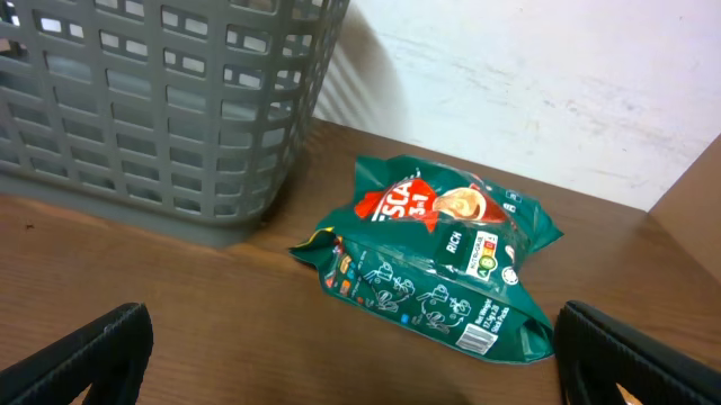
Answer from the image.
**Question:** how far away is the point at (527, 352) from the camera in this shot
**Answer:** About 11.2 inches.

**Question:** Which of these two is further from the camera: the point at (429, 195), the point at (330, 326)?
**Answer:** The point at (429, 195) sits farther back.

**Question:** Figure out the depth difference between the point at (417, 64) and the closer point at (403, 377)
**Answer:** 11.2 inches, approximately.

**Question:** How much more depth does the point at (561, 96) have than the point at (295, 296)?
**Answer:** Looks like 10.3 inches.

**Question:** What is the distance between the point at (330, 326) and the point at (403, 377), measured point to point?
**Answer:** Somewhere around 2.6 inches.

